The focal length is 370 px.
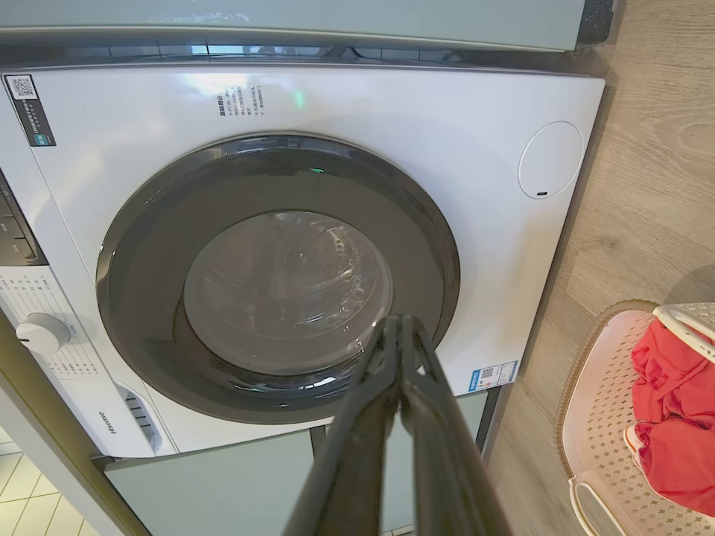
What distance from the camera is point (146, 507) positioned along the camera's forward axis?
742 millimetres

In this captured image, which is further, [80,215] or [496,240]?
[496,240]

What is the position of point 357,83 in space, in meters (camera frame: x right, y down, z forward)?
(0.000, -0.216, 0.429)

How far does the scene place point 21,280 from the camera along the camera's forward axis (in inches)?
18.59

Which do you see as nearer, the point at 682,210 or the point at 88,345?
the point at 682,210

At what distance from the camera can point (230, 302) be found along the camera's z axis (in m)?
0.56

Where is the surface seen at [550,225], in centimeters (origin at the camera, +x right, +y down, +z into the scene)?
(32.0, -7.0, 58.3)

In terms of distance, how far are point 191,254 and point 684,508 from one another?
68.3 centimetres

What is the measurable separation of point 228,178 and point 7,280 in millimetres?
305

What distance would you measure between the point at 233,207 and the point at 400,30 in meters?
0.29

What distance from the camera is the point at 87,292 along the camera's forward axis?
1.611 ft

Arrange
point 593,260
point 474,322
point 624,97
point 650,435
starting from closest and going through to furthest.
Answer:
point 650,435, point 624,97, point 593,260, point 474,322

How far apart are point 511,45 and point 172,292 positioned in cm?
54.6

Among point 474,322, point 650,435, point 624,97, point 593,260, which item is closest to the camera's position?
point 650,435

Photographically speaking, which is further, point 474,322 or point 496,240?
point 474,322

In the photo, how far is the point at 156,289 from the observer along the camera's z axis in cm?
49.7

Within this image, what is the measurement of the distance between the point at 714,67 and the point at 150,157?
2.129 feet

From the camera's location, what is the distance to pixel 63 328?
506mm

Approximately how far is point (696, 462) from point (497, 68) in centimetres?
52.2

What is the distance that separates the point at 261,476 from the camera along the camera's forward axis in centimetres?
76.6

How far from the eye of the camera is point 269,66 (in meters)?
0.41

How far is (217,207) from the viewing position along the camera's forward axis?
45.0 centimetres

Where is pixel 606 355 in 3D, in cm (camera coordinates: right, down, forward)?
(30.7, 10.9, 42.3)
